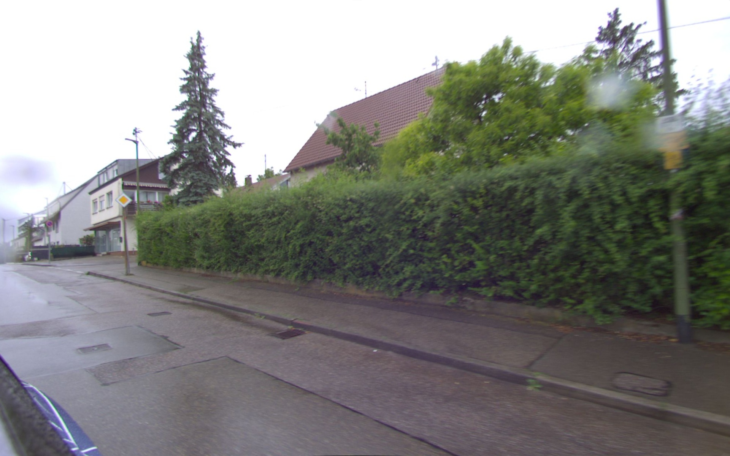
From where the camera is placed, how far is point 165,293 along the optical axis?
1022 cm

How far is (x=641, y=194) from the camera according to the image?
4668mm

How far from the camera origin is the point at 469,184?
19.8 feet

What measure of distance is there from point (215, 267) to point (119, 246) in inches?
1105

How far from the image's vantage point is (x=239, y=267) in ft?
38.5

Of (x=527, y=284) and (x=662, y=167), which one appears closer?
(x=662, y=167)

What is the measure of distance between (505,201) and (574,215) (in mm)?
983

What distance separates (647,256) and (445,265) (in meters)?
2.86

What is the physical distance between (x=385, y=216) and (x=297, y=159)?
17807mm

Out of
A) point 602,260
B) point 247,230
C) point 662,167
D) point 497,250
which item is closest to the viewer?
point 662,167

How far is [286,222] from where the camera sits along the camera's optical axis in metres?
9.27

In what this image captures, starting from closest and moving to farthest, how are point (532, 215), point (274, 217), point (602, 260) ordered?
point (602, 260) < point (532, 215) < point (274, 217)

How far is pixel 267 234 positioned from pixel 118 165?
32021mm

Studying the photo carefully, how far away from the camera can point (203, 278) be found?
1249cm

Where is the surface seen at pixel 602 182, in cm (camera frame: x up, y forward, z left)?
(55, 487, -312)

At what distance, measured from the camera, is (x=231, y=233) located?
1151cm

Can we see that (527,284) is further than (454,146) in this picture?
No

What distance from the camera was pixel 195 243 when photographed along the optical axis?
1344 cm

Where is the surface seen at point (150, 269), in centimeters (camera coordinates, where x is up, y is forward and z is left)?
(-178, 1609, 886)

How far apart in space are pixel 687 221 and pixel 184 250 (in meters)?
14.2

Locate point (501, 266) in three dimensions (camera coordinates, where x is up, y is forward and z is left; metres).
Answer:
(-0.61, 6.05, -2.27)

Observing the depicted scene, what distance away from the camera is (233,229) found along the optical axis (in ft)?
37.5

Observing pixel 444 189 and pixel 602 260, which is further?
pixel 444 189
